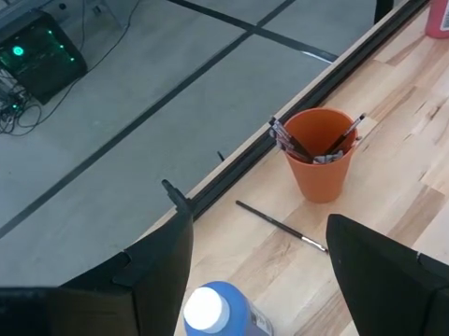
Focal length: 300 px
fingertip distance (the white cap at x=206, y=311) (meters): 0.121
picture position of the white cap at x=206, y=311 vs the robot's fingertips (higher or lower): lower
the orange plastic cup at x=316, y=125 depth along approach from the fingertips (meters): 0.261
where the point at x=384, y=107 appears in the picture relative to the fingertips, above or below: above
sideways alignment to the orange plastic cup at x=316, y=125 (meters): right by 0.082
